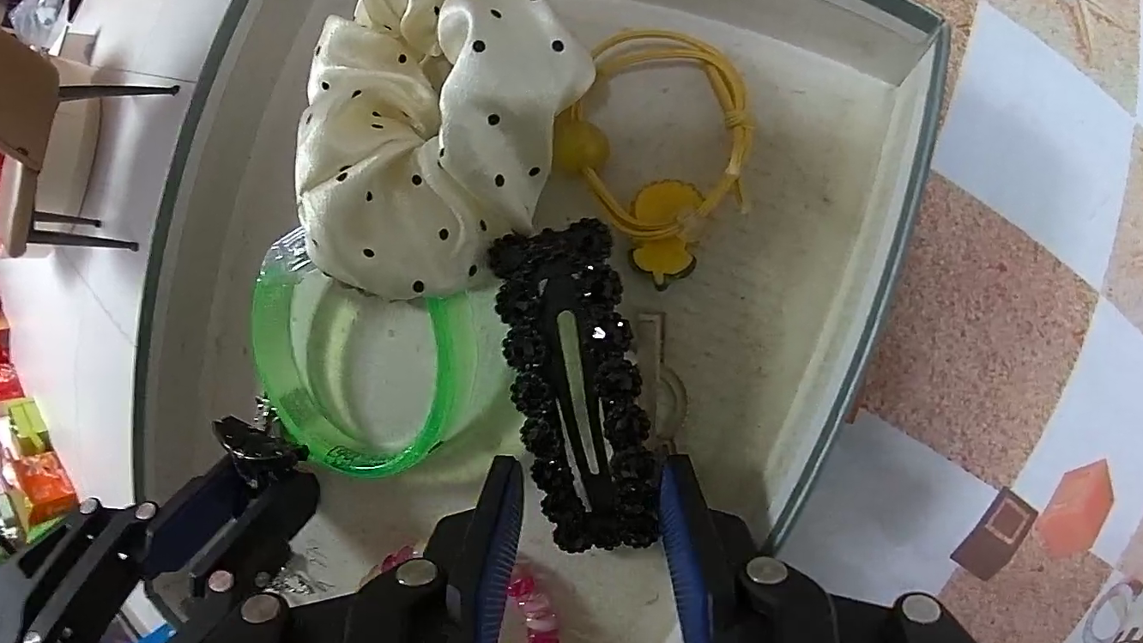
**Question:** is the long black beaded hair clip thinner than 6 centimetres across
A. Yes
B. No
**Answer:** A

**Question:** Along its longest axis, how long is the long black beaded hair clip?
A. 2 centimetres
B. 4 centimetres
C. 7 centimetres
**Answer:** C

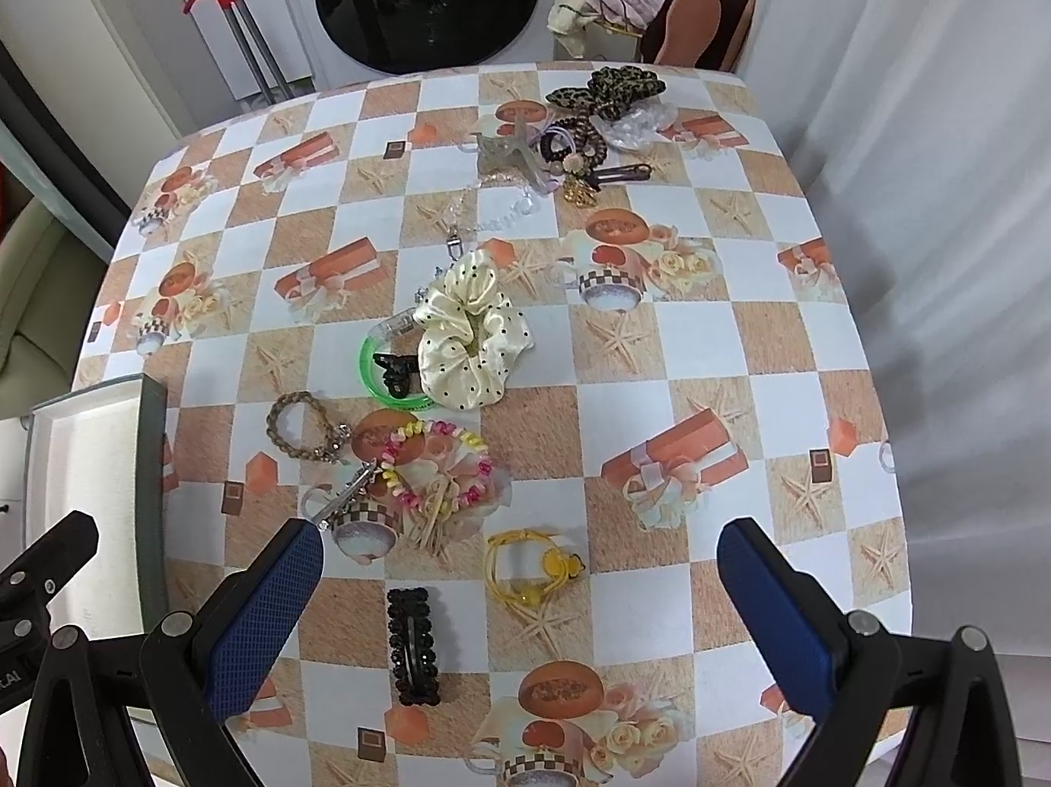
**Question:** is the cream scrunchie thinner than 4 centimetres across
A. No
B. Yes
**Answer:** A

